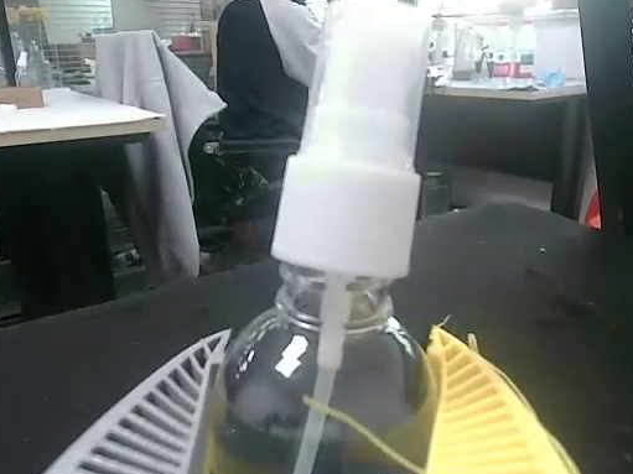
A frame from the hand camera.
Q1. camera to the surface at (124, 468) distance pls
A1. 8.3 cm

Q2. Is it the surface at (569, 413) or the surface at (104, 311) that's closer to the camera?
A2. the surface at (569, 413)

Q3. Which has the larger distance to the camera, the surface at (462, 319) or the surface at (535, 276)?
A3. the surface at (535, 276)

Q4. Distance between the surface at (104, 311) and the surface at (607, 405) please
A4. 24.7 cm

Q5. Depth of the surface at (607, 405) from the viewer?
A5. 22.7 cm

